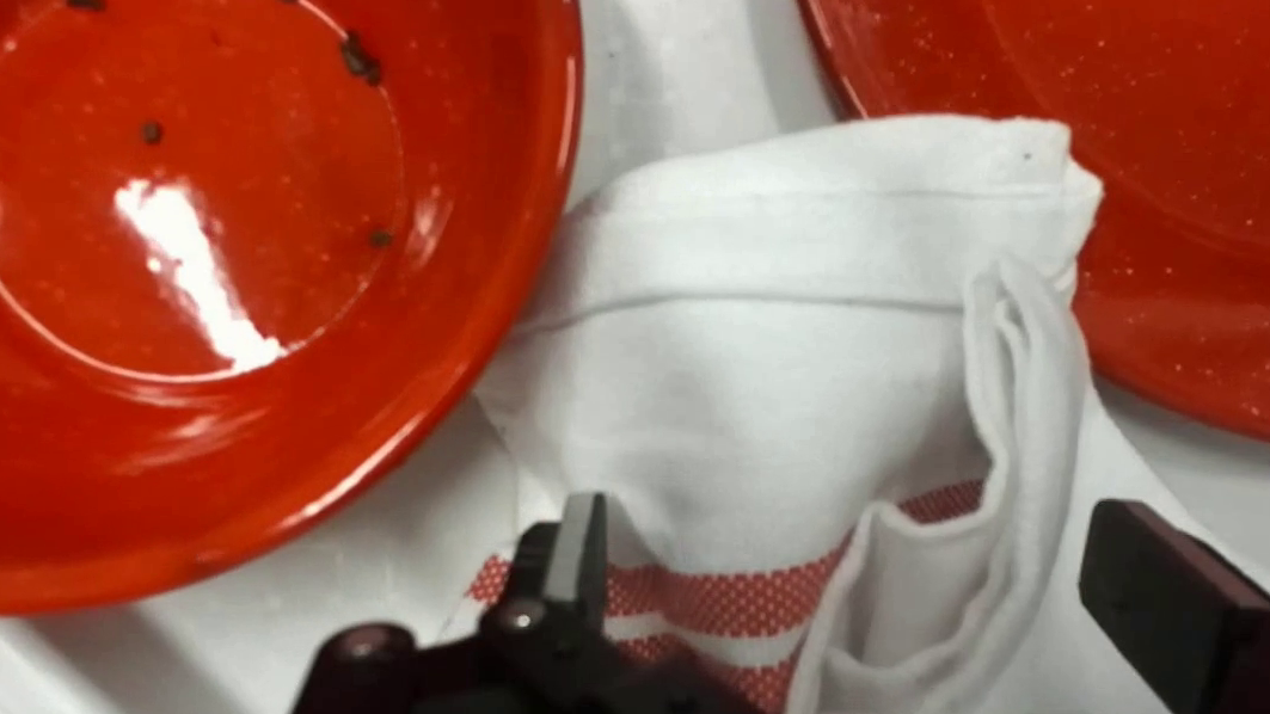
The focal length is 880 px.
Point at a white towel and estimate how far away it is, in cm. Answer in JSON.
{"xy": [790, 368], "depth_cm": 14.4}
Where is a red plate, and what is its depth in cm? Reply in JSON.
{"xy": [1252, 109], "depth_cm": 20.3}
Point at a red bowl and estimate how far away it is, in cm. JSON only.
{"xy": [238, 201], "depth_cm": 18.4}
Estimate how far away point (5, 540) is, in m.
0.136
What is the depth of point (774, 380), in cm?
14.4
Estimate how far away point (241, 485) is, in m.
0.148
